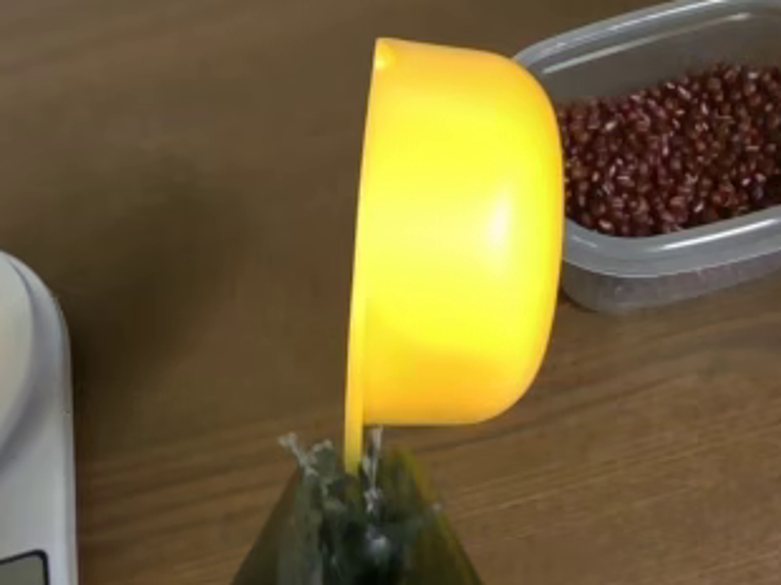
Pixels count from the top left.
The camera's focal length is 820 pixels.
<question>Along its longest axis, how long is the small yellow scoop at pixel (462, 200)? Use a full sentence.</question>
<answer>The estimate for the length of the small yellow scoop at pixel (462, 200) is 1.8 inches.</answer>
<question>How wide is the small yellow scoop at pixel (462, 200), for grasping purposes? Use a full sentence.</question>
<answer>The width across the small yellow scoop at pixel (462, 200) works out to 1.0 inches.</answer>
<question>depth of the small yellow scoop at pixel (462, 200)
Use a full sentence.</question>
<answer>The range from the camera to the small yellow scoop at pixel (462, 200) is 3.6 inches.</answer>
